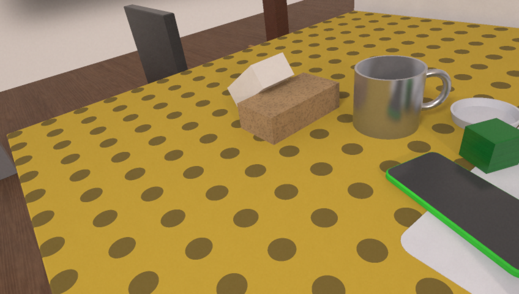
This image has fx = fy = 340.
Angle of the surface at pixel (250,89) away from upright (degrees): 0°
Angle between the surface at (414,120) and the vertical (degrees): 0°
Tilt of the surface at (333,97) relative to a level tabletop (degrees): 90°
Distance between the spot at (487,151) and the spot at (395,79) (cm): 12.1 centimeters
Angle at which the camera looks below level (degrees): 33°
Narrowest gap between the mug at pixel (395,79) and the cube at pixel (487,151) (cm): 6.3 centimeters
